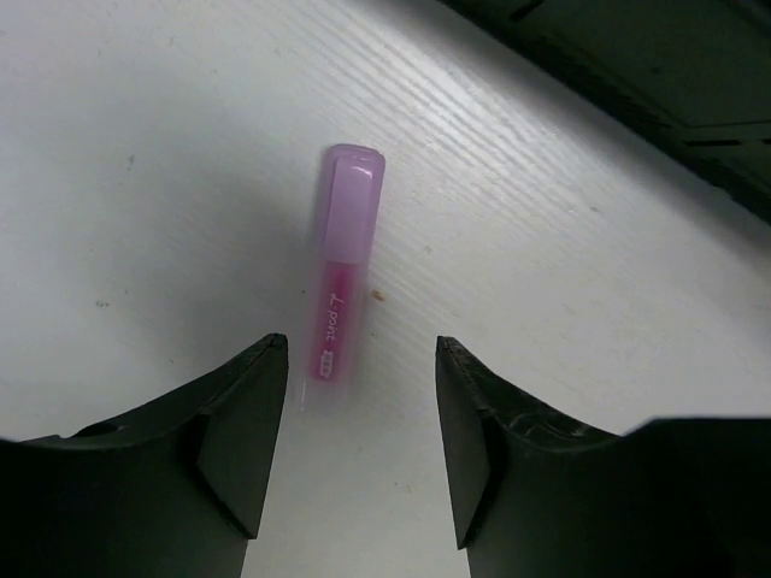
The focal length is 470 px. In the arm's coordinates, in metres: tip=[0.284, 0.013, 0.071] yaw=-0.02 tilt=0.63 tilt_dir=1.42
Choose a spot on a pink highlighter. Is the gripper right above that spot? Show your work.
Pink highlighter: at (354, 169)
Spot straight below the gripper: (353, 301)
Offset right in the picture ≈ 0.001 m
Offset up in the picture ≈ 0.054 m
Picture right, in the arm's axes = (cos(yaw), sin(yaw)) = (cos(-0.02), sin(-0.02)) = (1.000, -0.020)
Picture up, in the arm's axes = (-sin(yaw), cos(yaw)) = (0.020, 1.000)
Move = offset right · picture right + offset up · picture up = 0.001 · (1.000, -0.020) + 0.054 · (0.020, 1.000) = (0.002, 0.054) m
Target = tip + move = (0.284, 0.013) + (0.002, 0.054) = (0.286, 0.067) m
Distance to move = √(0.002² + 0.054²) = 0.054 m
Lined up (within 0.02 m)? 0.054 ≥ 0.02, so no
